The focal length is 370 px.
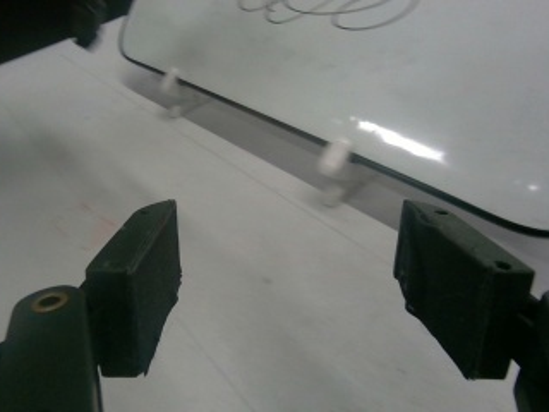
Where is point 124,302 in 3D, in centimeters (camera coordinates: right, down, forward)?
(-2.7, 1.8, 6.7)

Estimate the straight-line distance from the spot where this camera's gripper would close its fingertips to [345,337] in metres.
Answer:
0.079

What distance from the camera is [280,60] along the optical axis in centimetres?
24.0

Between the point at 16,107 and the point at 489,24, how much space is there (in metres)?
0.417

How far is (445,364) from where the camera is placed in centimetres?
15.2

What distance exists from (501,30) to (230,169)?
6.54 inches

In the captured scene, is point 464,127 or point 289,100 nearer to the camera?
point 464,127

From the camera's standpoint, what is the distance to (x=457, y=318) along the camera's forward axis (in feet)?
0.262

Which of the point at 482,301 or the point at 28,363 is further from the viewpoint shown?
the point at 482,301

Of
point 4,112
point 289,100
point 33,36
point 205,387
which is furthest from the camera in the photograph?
point 33,36

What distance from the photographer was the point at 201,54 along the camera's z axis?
0.285 metres

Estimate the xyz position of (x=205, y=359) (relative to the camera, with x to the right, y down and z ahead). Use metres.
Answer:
(-0.031, 0.069, 0.166)

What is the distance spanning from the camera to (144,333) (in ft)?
0.237

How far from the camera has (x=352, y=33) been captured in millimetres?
214

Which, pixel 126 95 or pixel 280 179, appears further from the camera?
pixel 126 95

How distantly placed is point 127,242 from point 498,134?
0.161 meters

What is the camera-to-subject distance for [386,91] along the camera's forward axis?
0.197 m

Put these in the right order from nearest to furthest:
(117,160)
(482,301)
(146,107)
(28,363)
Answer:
(28,363)
(482,301)
(117,160)
(146,107)

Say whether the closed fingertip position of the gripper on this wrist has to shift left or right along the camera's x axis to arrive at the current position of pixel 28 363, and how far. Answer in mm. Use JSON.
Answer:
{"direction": "left", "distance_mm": 38}

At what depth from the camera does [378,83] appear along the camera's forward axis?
20.0 cm

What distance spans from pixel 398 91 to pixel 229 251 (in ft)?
0.402

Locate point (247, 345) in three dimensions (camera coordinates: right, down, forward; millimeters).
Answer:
(-12, 63, 168)

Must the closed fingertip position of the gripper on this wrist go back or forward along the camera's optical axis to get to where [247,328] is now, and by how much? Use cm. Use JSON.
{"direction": "forward", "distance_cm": 6.1}

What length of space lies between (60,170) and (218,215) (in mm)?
149

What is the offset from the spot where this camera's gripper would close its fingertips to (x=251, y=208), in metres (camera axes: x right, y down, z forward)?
(-0.017, -0.005, 0.115)

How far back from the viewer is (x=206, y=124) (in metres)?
0.301

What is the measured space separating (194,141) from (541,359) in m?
0.257
